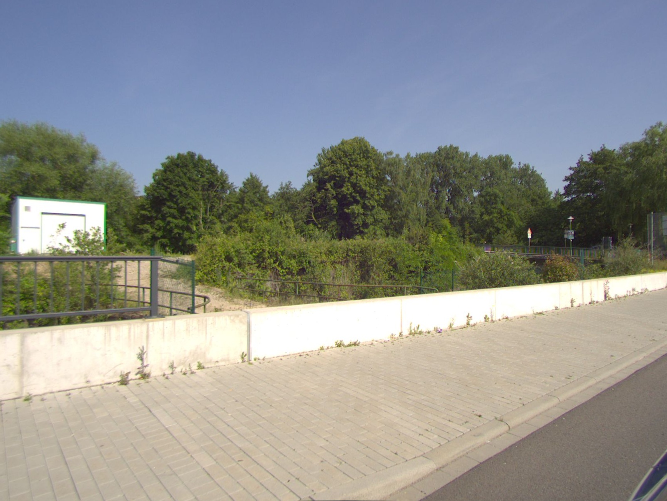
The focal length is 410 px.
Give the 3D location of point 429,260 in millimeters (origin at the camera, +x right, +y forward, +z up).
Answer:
(7286, 31087, -696)

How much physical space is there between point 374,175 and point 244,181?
739 inches

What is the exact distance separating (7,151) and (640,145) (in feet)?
223

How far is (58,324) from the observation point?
13.1 meters

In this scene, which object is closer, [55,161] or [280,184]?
[55,161]

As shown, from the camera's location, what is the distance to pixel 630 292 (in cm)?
1291

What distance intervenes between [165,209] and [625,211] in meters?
55.4

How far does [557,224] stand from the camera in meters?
59.2

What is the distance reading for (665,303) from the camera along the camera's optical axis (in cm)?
1064

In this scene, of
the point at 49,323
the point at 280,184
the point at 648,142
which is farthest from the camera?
the point at 280,184

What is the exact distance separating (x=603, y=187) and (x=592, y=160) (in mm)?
3915

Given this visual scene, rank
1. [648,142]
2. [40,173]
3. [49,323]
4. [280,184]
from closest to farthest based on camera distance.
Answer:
[49,323] → [40,173] → [648,142] → [280,184]

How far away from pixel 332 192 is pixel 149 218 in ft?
80.9

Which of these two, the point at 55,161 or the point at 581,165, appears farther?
the point at 581,165

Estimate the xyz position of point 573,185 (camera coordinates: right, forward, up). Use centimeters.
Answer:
(3552, 5999, 914)

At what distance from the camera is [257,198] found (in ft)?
189

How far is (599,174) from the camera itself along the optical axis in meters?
52.8

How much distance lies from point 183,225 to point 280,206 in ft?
50.5

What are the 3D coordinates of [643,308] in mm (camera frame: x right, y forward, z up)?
(7343, 9591, -1329)

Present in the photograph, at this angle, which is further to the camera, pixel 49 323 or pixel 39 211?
pixel 39 211

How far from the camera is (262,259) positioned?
20410mm

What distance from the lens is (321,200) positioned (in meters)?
61.5

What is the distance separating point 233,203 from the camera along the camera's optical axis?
5701 cm
